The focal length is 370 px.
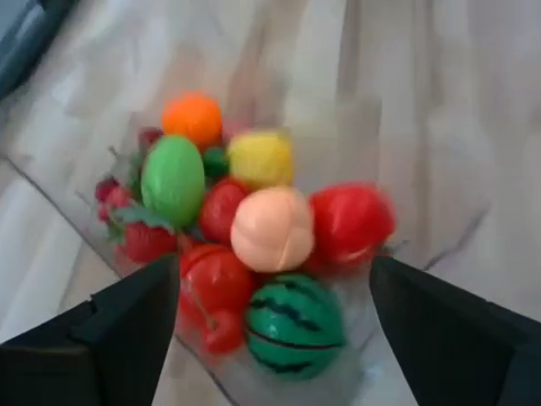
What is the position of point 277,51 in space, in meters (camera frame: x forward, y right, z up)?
(0.384, 0.007, 0.158)

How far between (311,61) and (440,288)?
33.4 cm

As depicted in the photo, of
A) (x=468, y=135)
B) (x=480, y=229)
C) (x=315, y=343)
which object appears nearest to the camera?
(x=315, y=343)

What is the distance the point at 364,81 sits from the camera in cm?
36.2

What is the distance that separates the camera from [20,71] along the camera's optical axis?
14.09 inches

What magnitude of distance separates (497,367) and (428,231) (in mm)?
240

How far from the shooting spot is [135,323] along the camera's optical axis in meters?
0.07

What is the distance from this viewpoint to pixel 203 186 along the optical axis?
10.21 inches

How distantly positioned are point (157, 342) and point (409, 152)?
0.952 ft

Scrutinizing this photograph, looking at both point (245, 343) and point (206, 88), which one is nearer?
point (245, 343)

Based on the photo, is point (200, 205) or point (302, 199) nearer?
point (302, 199)

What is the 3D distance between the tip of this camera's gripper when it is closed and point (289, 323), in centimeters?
10.2

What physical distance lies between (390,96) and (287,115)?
9.9cm

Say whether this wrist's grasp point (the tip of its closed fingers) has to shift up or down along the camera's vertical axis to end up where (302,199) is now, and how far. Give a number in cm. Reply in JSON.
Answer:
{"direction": "up", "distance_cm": 2.3}

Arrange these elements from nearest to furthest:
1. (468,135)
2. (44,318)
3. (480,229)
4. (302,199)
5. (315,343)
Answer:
(315,343)
(302,199)
(44,318)
(480,229)
(468,135)

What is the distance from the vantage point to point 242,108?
13.67 inches

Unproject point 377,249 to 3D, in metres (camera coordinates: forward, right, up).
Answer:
(0.244, 0.069, -0.031)

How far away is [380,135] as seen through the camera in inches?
13.08

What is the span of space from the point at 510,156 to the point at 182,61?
319 millimetres

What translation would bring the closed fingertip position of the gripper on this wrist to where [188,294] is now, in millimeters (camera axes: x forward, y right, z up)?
(102, -50, -34)

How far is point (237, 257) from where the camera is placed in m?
0.22

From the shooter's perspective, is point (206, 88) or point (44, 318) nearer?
point (44, 318)

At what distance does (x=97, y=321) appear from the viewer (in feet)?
0.20

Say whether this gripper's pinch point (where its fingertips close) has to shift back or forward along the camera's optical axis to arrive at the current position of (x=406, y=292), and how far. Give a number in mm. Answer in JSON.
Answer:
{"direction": "back", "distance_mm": 21}

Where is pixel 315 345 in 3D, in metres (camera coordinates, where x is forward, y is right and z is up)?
(0.195, 0.023, -0.076)

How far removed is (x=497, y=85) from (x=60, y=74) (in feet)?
1.43

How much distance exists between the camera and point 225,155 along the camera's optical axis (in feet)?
0.92
